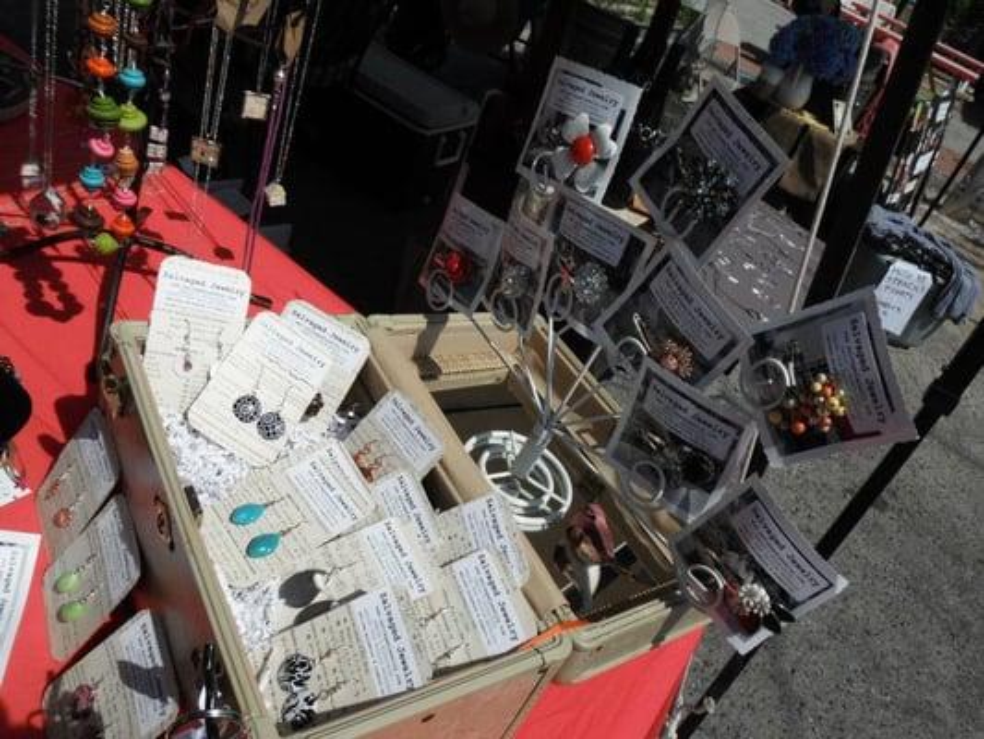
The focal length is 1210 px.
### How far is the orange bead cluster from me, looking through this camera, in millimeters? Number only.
528

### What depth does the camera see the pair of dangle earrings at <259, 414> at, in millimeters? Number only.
632

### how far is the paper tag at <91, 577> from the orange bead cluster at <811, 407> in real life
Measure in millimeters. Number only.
346

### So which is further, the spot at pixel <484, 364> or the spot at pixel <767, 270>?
spot at pixel <484, 364>

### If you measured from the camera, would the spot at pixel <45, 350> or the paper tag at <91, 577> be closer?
paper tag at <91, 577>

